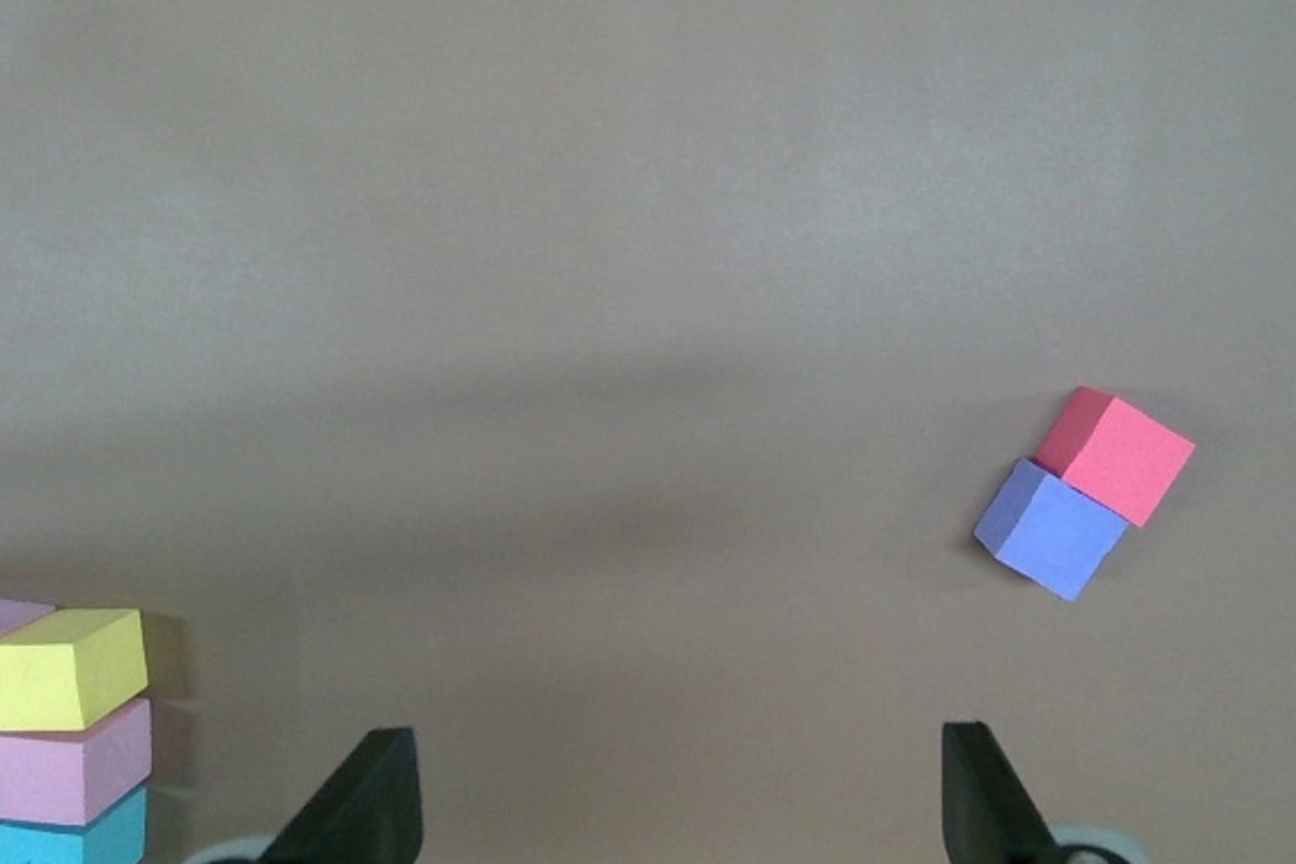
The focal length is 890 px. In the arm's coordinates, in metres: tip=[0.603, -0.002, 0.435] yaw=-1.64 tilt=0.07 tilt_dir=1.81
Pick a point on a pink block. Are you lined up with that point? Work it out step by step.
Pink block: at (1106, 446)
Going straight down, the gripper lands at: (760, 415)
Error right in the image ≈ 0.210 m
Error up in the image ≈ -0.012 m
Image right, in the arm's axes = (cos(yaw), sin(yaw)) = (cos(-1.64), sin(-1.64)) = (-0.069, -0.998)
Image up, in the arm's axes = (-sin(yaw), cos(yaw)) = (0.998, -0.069)
Move = error right × image right + error up × image up = 0.210 × (-0.069, -0.998) + (-0.012) × (0.998, -0.069) = (-0.026, -0.209) m
Goal = tip + move = (0.603, -0.002) + (-0.026, -0.209) = (0.577, -0.211) m
Distance to move = √((-0.026)² + (-0.209)²) = 0.211 m
Lined up (within 0.02 m)? 0.211 ≥ 0.02, so no
